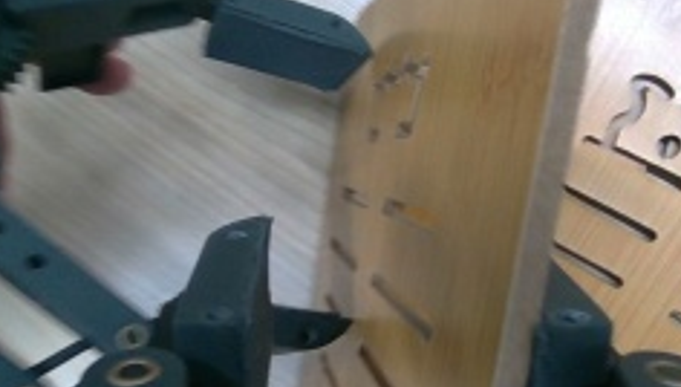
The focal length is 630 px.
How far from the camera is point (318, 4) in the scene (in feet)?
0.694

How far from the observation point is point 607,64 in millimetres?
172

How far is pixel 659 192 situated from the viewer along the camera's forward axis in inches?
6.59

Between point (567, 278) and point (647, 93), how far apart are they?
0.107 m

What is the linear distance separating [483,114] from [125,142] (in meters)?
0.190

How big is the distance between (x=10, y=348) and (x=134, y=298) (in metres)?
0.071

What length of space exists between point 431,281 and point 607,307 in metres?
0.106

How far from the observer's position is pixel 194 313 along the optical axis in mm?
72

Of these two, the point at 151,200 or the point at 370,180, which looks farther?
the point at 151,200

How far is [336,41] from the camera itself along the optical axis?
0.161 metres

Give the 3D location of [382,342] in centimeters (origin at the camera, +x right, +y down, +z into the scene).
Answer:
(0.7, 2.5, 10.5)

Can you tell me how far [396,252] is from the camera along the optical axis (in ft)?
0.342

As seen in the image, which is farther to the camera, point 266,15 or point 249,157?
point 249,157

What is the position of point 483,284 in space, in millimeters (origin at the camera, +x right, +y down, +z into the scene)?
(16, 10, 70)

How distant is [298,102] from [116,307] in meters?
0.110

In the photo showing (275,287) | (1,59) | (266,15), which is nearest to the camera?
(1,59)

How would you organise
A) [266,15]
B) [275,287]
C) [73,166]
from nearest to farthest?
[266,15] < [275,287] < [73,166]

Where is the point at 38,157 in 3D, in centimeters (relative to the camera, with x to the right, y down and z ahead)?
(-12.3, -1.5, 25.2)

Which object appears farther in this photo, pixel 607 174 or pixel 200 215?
pixel 200 215

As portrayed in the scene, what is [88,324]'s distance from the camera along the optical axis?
0.118m

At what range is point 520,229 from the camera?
0.209 feet

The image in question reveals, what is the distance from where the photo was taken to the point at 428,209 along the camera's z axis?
0.090 metres

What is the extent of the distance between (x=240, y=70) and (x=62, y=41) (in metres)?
0.081
